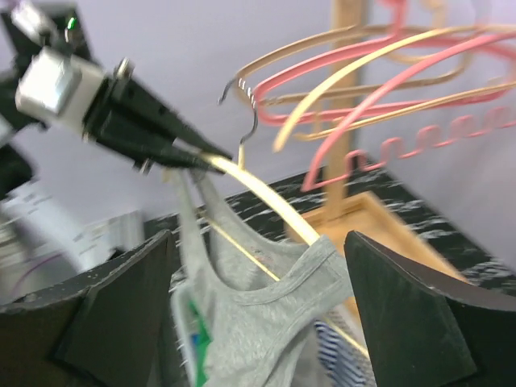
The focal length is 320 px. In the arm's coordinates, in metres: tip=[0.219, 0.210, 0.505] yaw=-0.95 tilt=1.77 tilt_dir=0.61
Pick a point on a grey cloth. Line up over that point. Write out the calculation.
Grey cloth: pixel (260, 318)
Spot straight below the gripper: below the image
Error right in the image ≈ -0.015 m
Error up in the image ≈ 0.072 m
Image right, in the arm's axes = (cos(yaw), sin(yaw)) = (cos(-0.95), sin(-0.95)) = (0.582, -0.813)
Image up, in the arm's axes = (-sin(yaw), cos(yaw)) = (0.813, 0.582)
Move = error right × image right + error up × image up = -0.015 × (0.582, -0.813) + 0.072 × (0.813, 0.582) = (0.050, 0.054) m
Goal = tip + move = (0.219, 0.210) + (0.050, 0.054) = (0.269, 0.264) m
Length of the move = √(0.050² + 0.054²) = 0.074 m
Lined up to begin with (within 0.02 m)? 0.074 ≥ 0.02, so no
